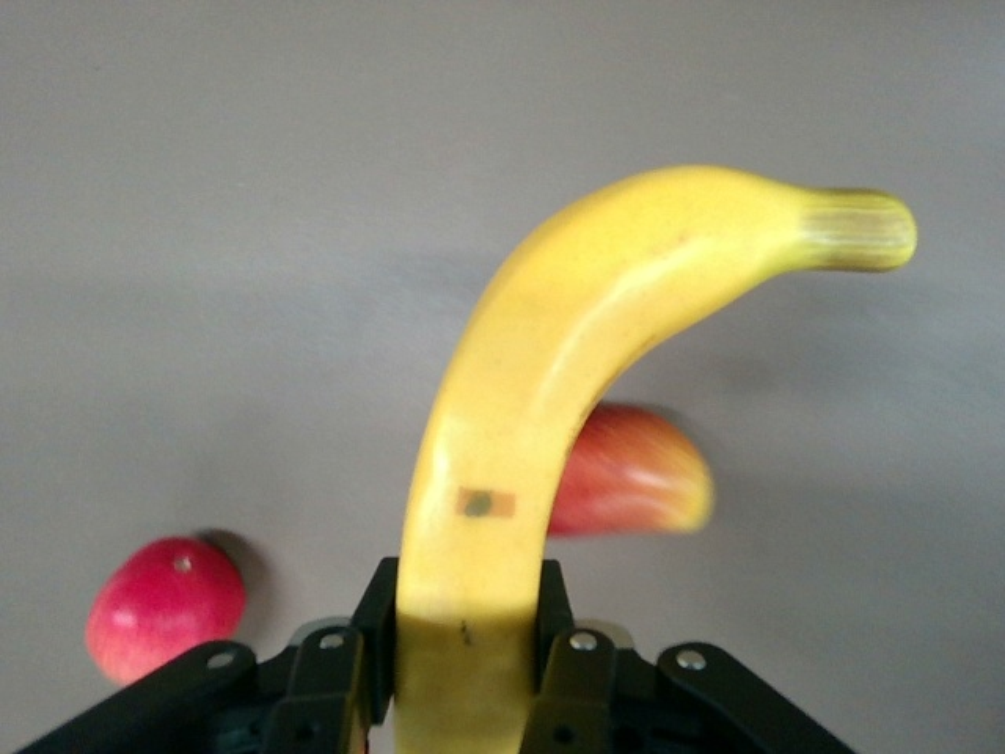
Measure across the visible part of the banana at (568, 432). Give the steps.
True size ≈ 13.3 cm
Edges: (397, 648), (770, 180)
Size in pixels = √((770 - 397)² + (648 - 180)²) = 598 px
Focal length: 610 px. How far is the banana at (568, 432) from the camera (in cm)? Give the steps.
Distance = focal length · true size / size in pixels = 610 · 13.3 / 598 = 13.6 cm
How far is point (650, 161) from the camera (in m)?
0.311
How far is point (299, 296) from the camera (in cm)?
35.2
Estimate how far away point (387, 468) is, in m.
0.351
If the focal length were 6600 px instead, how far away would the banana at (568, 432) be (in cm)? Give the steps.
Distance = focal length · true size / size in pixels = 6600 · 13.3 / 598 = 146.8 cm
